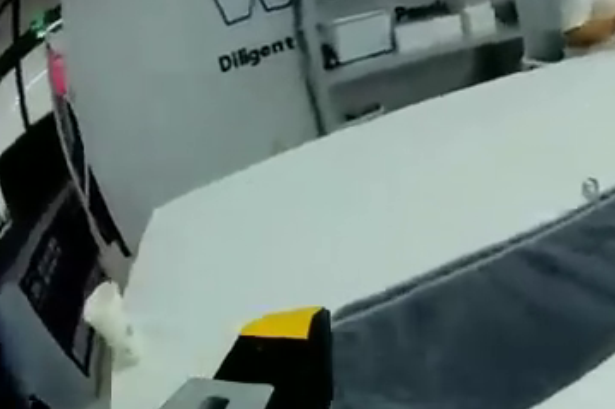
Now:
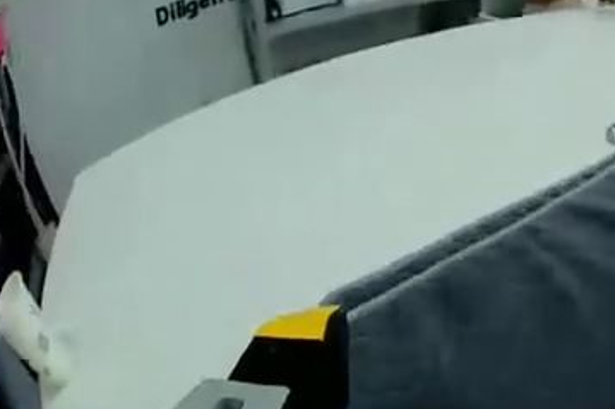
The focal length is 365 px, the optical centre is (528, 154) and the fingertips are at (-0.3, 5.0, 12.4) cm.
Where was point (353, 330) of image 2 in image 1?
[340, 334]
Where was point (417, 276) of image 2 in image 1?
[402, 296]
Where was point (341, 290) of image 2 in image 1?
[351, 304]
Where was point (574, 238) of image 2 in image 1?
[520, 277]
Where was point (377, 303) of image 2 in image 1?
[366, 315]
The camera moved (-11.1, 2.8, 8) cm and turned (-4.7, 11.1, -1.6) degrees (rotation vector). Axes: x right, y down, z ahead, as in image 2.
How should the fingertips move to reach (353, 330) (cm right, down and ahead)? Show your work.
Same point in image 1: (340, 334)
Lens distortion: too large to triangulate
Depth by eye ~ 17.5 cm
Right of the camera ~ -10.1 cm
Down from the camera ~ 10.2 cm
Offset = (right, down, depth) - fingertips = (-10.1, 10.2, 17.5) - (-0.3, 5.0, 12.4) = (-9.8, 5.2, 5.1) cm
Would the fingertips close on that exact spot? no
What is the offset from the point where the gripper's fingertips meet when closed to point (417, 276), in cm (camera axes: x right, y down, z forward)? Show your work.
Same point in image 1: (402, 296)
Lens distortion: too large to triangulate
Depth by eye ~ 21.8 cm
Right of the camera ~ -7.2 cm
Down from the camera ~ 7.9 cm
Offset = (right, down, depth) - fingertips = (-7.2, 7.9, 21.8) - (-0.3, 5.0, 12.4) = (-6.9, 2.9, 9.4) cm
Would the fingertips close on that exact spot? no
